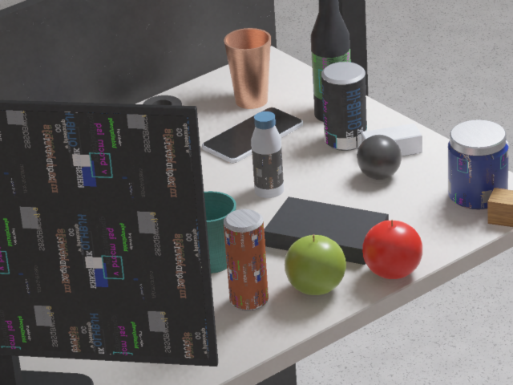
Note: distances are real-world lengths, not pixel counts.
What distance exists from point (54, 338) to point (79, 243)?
0.148 meters

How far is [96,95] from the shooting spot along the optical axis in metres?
3.134

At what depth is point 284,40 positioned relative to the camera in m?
4.924

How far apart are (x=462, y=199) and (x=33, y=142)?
799mm

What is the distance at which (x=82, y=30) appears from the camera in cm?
306.4

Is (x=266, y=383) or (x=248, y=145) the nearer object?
(x=248, y=145)

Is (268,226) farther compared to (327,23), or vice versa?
(327,23)

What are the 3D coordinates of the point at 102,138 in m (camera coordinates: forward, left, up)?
(2.267, 0.176, 0.062)

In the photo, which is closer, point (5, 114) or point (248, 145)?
point (5, 114)

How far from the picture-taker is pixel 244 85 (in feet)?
10.264

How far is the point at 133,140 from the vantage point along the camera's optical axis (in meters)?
2.262

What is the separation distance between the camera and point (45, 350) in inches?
96.34

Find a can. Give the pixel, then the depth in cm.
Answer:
(344,105), 298.1 cm

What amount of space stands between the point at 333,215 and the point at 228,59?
0.410 meters

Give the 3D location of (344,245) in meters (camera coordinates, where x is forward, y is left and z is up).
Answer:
(2.760, -0.122, -0.073)

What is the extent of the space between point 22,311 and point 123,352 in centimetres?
13.3

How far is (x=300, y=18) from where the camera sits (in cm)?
501.8

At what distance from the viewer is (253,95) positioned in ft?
10.300

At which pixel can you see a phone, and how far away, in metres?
(240, 135), 3.070 metres
